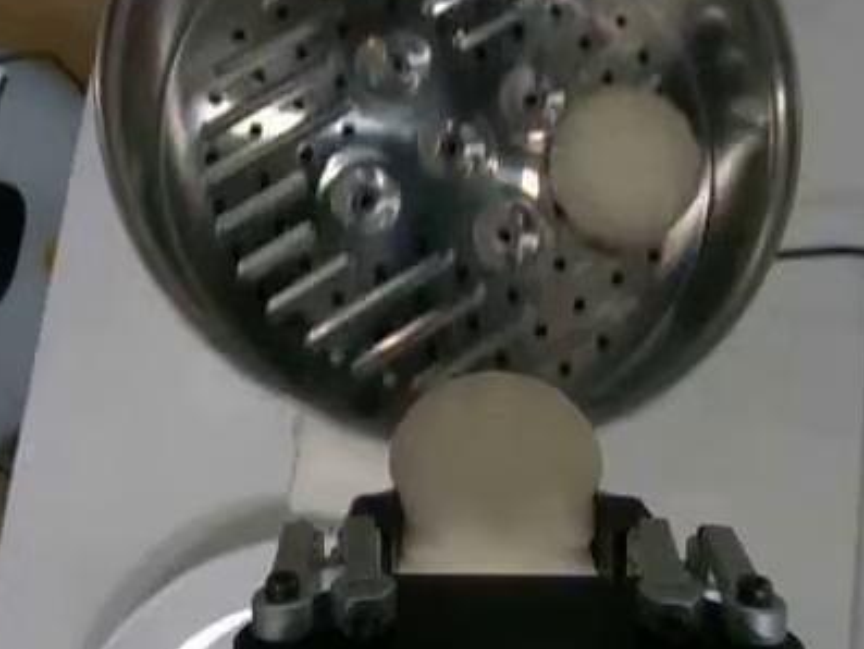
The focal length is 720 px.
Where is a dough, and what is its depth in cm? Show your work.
Position in the image: (623, 147)
Edge pixels: (625, 88), (625, 247)
Size in pixels = 247 - 88 = 159 px
Real size ≈ 7.4 cm
Distance from the camera = focal length × real size / size in pixels = 720 × 7.4 / 159 = 33.5 cm
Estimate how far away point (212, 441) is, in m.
0.474
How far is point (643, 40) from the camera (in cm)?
37.7
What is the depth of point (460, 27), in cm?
36.9
